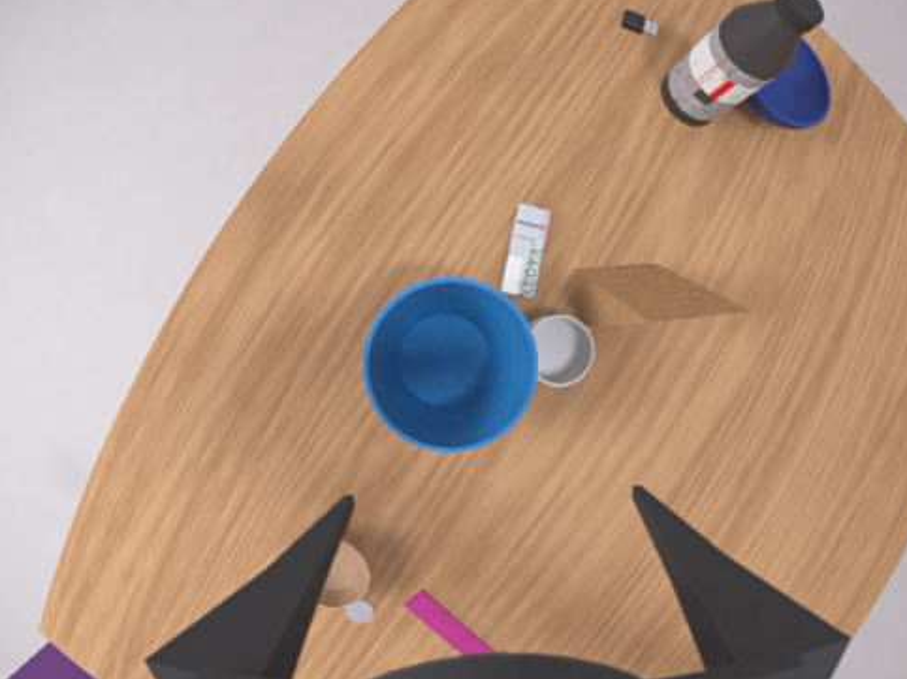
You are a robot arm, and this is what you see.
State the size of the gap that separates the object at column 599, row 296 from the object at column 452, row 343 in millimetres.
51 mm
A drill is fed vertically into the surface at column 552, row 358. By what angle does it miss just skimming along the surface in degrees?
90 deg
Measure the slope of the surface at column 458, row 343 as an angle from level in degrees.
0 deg
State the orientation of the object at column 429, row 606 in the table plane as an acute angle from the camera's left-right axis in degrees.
48 deg
